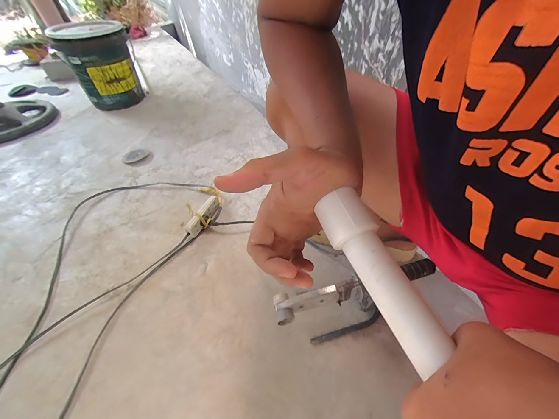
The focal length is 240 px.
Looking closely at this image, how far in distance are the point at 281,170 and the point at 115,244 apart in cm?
68.0

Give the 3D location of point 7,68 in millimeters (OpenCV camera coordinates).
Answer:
(-1607, -832, 1436)

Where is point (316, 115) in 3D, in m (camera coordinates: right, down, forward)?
(0.038, -0.098, 0.254)

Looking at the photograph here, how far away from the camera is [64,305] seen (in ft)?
1.800

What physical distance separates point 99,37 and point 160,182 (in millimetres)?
737

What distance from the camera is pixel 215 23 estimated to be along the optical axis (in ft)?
5.763

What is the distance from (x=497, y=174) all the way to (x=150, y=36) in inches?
113.08

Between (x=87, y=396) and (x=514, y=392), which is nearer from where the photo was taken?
(x=514, y=392)

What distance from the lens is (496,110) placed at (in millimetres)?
154

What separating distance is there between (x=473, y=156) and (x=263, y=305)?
0.475 meters

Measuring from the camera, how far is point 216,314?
1.765ft

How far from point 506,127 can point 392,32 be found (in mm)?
748

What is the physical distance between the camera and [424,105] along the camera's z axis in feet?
0.691

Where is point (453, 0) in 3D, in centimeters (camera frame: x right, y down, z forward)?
(10.3, -12.4, 14.4)

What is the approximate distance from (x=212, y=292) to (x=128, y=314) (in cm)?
18.5

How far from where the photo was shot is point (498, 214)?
21.4cm

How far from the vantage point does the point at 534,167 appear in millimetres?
164

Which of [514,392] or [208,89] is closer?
[514,392]

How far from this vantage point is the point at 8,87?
4.861ft

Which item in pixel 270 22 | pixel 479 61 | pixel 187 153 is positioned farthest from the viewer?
pixel 187 153

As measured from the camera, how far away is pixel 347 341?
19.69 inches

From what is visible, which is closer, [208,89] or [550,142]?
[550,142]

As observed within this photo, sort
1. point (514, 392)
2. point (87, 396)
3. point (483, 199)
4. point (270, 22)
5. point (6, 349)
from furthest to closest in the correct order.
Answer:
point (6, 349) > point (87, 396) > point (270, 22) > point (483, 199) > point (514, 392)
